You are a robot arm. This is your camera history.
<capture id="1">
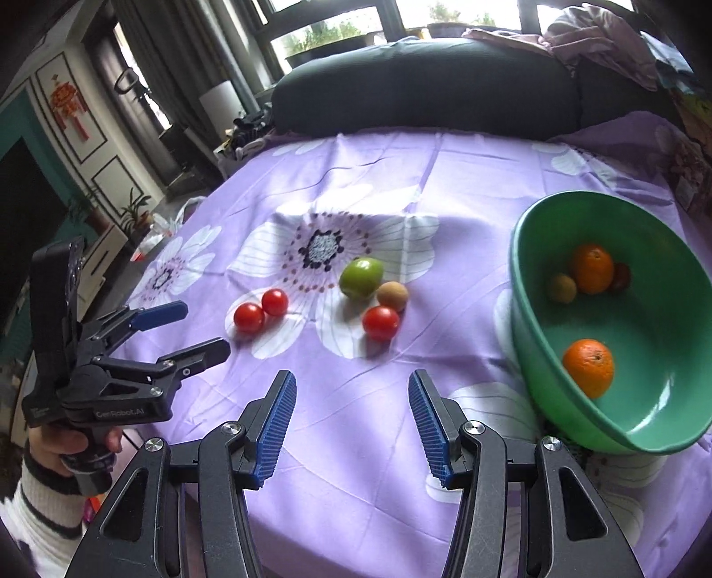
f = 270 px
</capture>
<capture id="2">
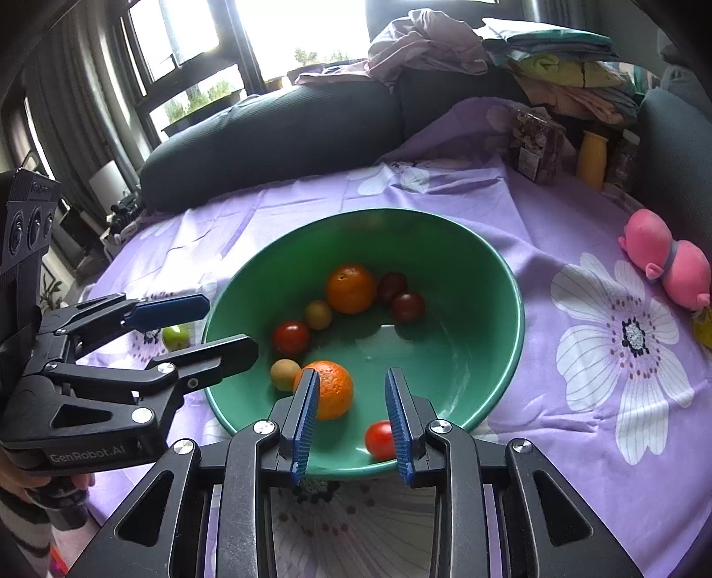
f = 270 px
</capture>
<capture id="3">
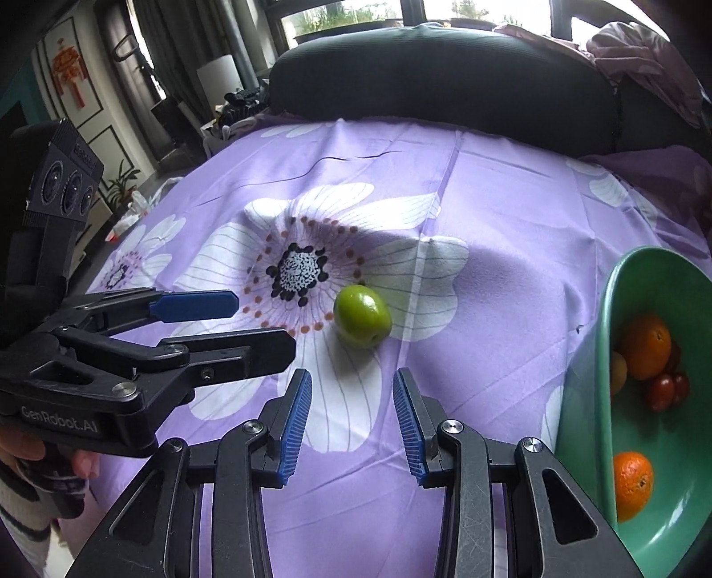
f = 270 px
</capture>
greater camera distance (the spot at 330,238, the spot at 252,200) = spot at 252,200
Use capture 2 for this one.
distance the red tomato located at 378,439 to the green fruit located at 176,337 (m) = 0.233
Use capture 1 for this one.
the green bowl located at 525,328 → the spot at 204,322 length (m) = 0.276
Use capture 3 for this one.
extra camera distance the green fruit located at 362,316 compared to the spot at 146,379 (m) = 0.096
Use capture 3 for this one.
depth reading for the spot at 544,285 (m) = 0.136
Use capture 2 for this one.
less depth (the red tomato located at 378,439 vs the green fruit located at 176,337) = red tomato
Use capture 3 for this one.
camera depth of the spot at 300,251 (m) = 0.202
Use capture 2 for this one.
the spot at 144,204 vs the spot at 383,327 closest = spot at 383,327
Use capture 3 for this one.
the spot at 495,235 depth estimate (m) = 0.175
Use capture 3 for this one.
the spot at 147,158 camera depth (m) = 1.579
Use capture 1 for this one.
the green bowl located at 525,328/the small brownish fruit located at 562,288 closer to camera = green bowl
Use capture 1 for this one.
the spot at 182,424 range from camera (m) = 0.183
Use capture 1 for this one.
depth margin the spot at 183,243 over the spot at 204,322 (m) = 0.172
